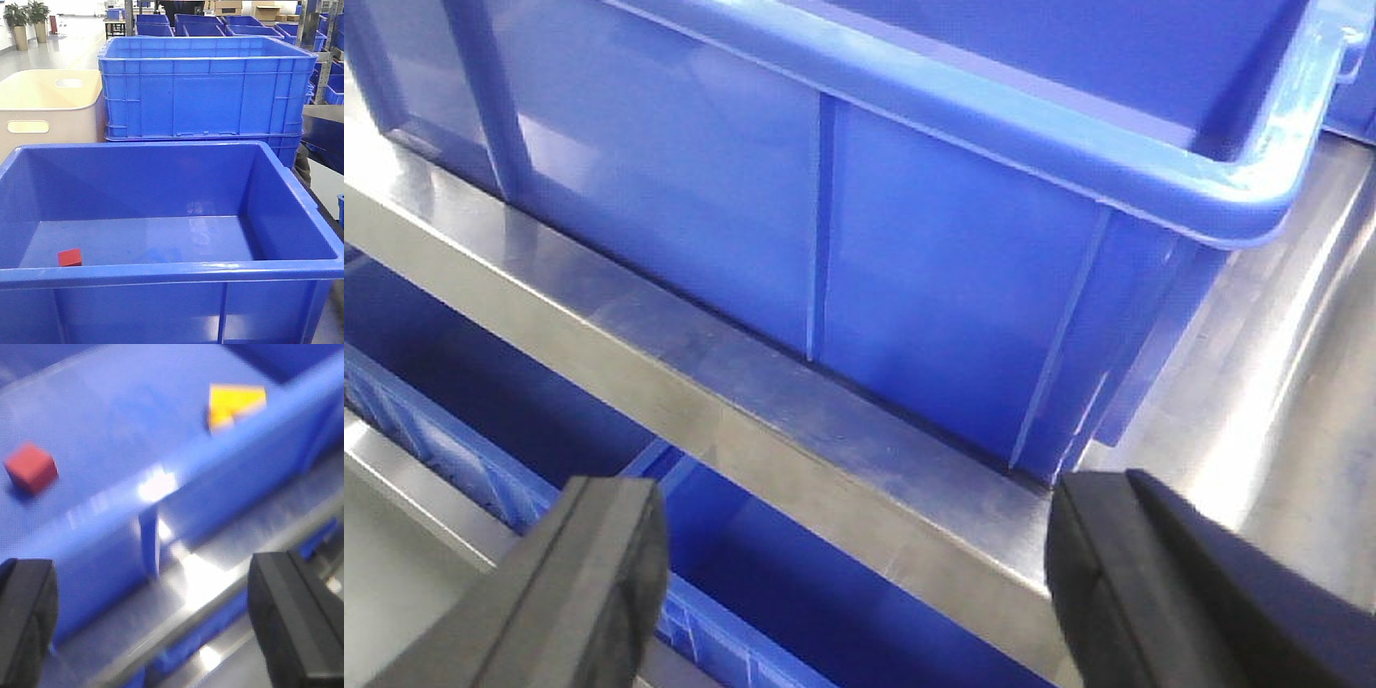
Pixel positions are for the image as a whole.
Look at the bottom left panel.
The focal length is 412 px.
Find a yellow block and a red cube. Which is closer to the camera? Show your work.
Yellow block: pixel (233, 403), depth ≈ 45.9 cm
Red cube: pixel (30, 468), depth ≈ 40.7 cm
Comparison: 40.7 < 45.9
Answer: red cube
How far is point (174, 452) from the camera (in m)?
0.459
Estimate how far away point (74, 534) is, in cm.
22.1
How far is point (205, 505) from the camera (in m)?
0.333
